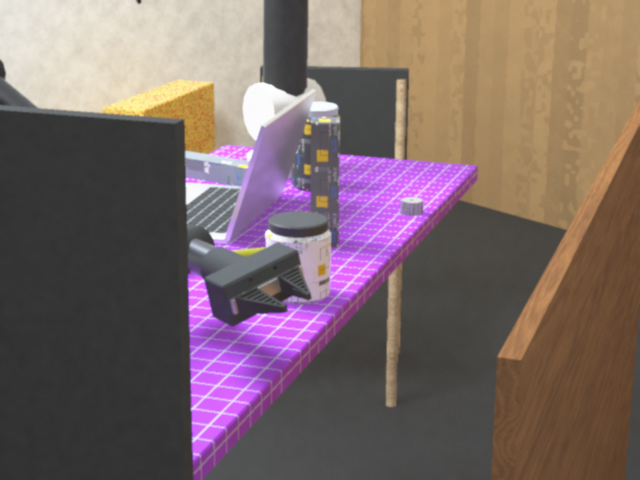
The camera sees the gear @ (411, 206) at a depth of 6.8 ft.
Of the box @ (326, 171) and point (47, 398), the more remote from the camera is the box @ (326, 171).
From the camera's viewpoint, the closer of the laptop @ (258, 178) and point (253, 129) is the laptop @ (258, 178).
